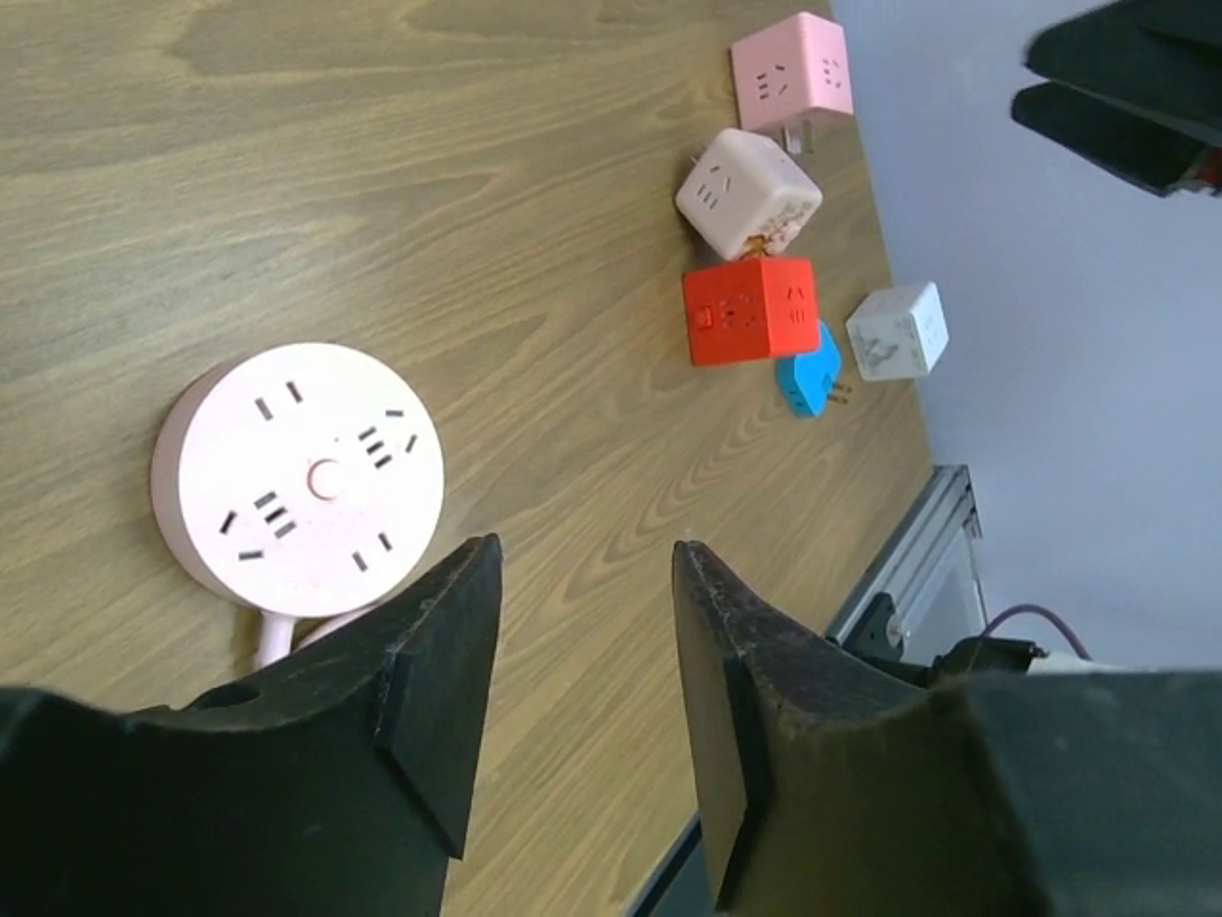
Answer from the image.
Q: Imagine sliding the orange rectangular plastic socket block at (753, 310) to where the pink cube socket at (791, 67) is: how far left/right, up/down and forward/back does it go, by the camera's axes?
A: right: 3.3 centimetres, up: 16.8 centimetres, forward: 4.3 centimetres
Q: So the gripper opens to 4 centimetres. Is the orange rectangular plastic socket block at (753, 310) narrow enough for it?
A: nope
